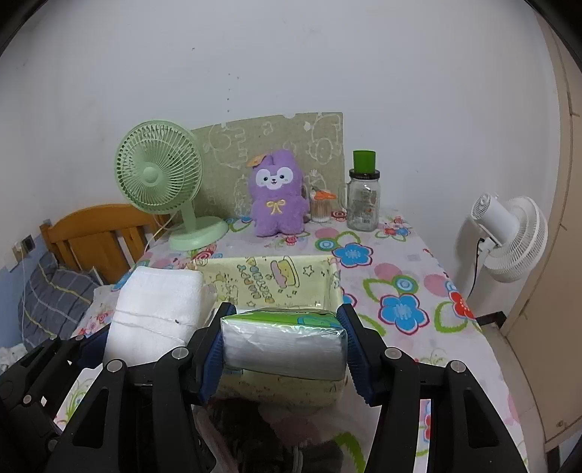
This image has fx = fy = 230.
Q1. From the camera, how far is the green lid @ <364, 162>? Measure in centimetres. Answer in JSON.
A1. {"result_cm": 47.1}

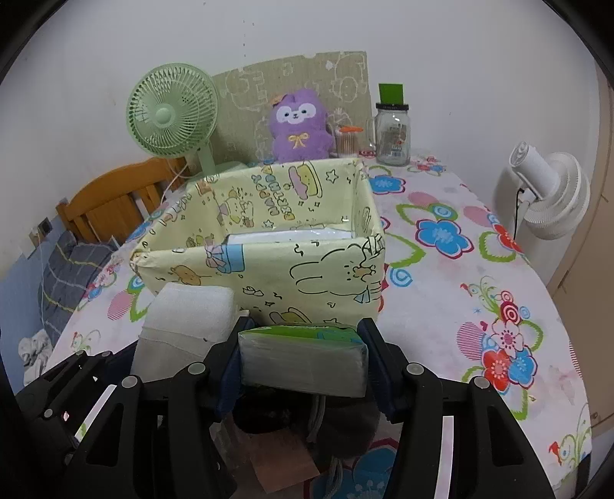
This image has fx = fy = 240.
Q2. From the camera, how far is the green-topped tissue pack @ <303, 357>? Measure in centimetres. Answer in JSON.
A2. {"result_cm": 8.7}

